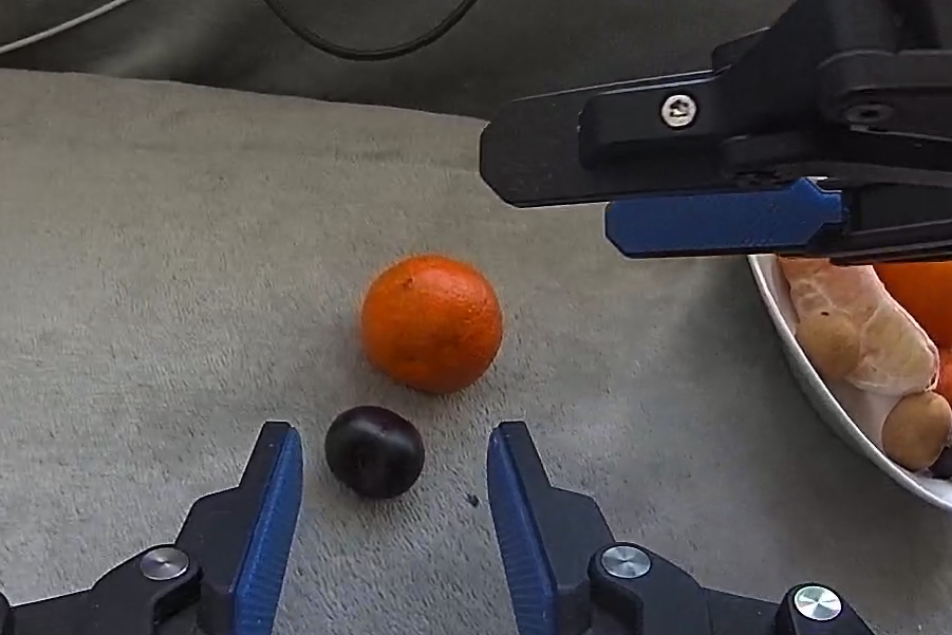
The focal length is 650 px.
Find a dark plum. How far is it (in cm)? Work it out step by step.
Position in the image: (374, 466)
Edge pixels: (331, 423), (417, 481)
Apparent span = sqrt((417 - 331)^2 + (481 - 423)^2) = 104 px
Actual span: about 2.4 cm
Distance from the camera = focal length * actual span / apparent span = 650 * 2.4 / 104 = 15.0 cm
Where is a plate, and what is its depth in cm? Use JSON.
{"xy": [832, 406], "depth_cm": 16.0}
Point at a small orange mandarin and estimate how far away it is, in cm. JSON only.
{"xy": [432, 321], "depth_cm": 15.8}
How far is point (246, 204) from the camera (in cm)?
20.5
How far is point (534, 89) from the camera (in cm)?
29.0
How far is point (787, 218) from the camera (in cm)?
12.9
